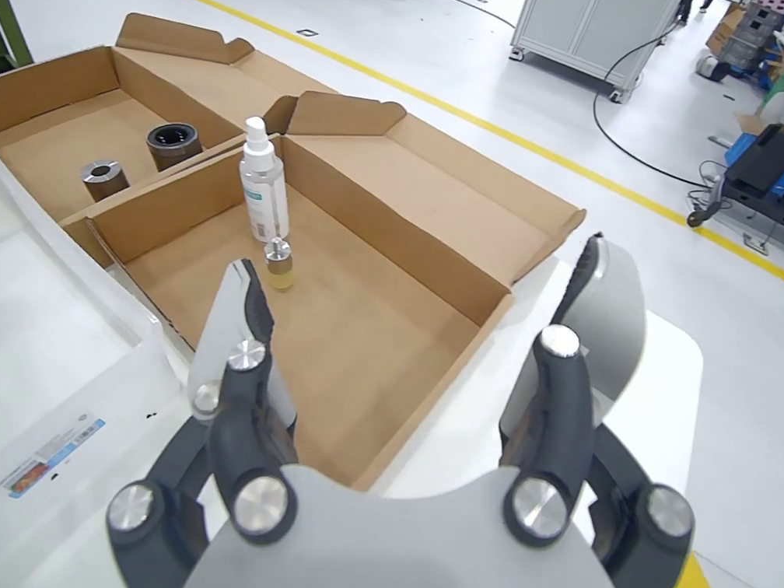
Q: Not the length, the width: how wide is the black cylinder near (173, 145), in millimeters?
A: 50
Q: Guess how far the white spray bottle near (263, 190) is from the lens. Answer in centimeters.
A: 35.2
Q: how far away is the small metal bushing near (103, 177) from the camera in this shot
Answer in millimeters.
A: 366
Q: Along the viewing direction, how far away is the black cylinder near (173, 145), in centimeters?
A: 38.2
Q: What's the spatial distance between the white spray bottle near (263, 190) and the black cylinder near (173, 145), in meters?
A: 0.124
